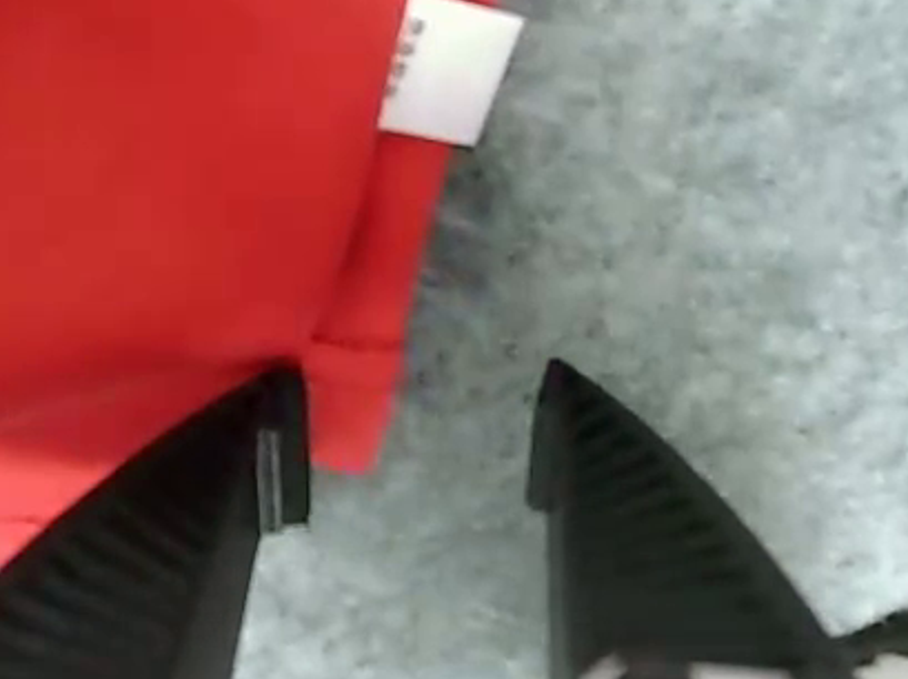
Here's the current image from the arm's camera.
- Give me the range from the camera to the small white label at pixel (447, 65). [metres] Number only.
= 0.107
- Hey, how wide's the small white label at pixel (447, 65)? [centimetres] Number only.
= 1.2
